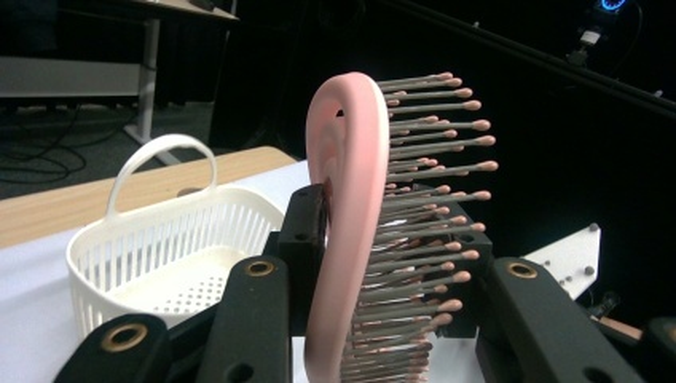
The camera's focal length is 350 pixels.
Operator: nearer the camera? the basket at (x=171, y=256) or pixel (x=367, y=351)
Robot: pixel (x=367, y=351)
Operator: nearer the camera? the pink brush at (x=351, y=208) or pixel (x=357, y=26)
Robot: the pink brush at (x=351, y=208)
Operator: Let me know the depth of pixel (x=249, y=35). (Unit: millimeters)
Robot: 1455 mm
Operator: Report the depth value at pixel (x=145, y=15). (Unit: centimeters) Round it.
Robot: 99 cm
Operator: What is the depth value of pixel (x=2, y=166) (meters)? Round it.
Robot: 1.29 m
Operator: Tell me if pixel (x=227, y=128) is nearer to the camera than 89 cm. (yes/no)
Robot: no
